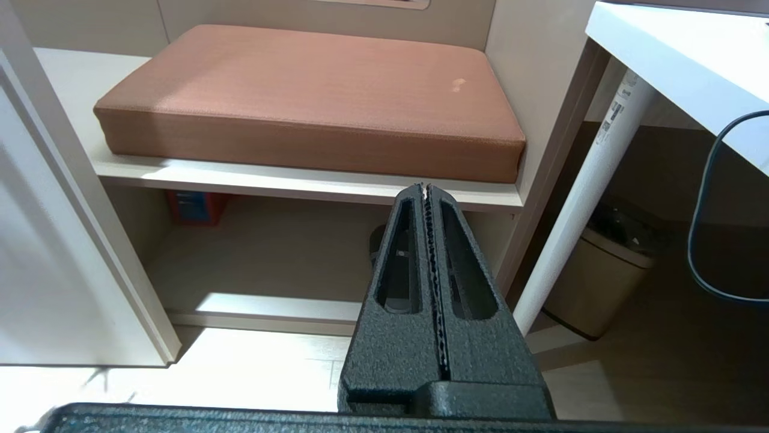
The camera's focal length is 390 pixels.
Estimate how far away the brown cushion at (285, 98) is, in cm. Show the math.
Physical span: about 65.9 cm
Edge pixels: (116, 85), (514, 116)
Span in pixels = sqrt((514 - 116)^2 + (116 - 85)^2) = 399 px
Depth = focal length * physical span / span in pixels = 390 * 65.9 / 399 = 64.4 cm
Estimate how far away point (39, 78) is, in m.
0.453
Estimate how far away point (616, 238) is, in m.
0.786
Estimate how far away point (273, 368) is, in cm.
82.1
